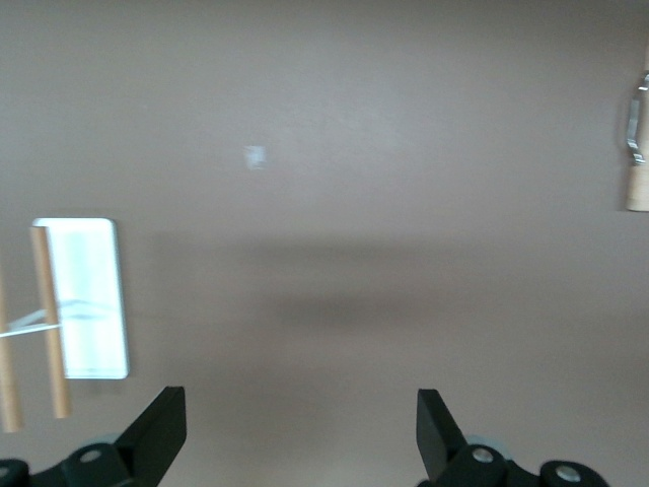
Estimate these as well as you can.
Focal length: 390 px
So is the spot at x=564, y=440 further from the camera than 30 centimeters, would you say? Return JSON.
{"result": true}
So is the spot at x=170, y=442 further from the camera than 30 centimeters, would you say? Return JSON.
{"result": false}
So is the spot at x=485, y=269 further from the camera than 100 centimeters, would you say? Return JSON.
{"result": false}
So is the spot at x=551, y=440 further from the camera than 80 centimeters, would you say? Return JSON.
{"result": false}
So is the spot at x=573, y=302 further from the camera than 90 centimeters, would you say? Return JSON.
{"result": false}
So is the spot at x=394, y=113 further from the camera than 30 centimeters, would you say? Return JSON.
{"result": true}
